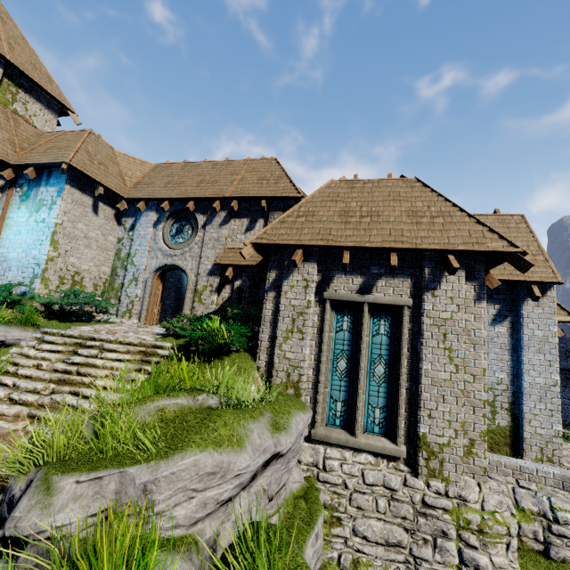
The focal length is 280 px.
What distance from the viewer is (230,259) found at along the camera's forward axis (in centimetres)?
1211

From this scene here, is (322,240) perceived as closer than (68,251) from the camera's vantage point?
Yes

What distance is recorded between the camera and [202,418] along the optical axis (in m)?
4.36

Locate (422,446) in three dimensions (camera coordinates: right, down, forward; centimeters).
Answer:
(330, 388, 684)

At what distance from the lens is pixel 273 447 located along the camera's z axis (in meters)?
4.65

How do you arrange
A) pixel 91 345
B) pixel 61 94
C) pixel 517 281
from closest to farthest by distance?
pixel 91 345 < pixel 517 281 < pixel 61 94

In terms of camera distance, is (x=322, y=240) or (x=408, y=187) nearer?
(x=322, y=240)

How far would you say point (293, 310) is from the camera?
26.9ft

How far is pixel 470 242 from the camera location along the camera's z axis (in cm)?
732

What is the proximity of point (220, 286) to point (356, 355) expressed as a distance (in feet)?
22.6

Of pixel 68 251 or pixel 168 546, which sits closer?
pixel 168 546

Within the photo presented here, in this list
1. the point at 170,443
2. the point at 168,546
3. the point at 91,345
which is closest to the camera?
the point at 168,546

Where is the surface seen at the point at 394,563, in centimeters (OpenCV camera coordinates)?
(245, 621, 636)

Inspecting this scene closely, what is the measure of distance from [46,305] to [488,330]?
1642 centimetres

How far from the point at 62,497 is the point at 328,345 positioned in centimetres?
617

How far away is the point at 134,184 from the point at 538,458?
19.8 m

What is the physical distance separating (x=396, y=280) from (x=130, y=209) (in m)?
13.2

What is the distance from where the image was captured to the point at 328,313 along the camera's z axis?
26.5 ft

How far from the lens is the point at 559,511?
671 centimetres

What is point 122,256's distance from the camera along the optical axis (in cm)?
1395

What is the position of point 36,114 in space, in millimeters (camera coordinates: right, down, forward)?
(-13701, -9421, 15742)

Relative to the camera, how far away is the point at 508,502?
7.11 m

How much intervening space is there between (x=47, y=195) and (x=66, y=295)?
13.7 ft
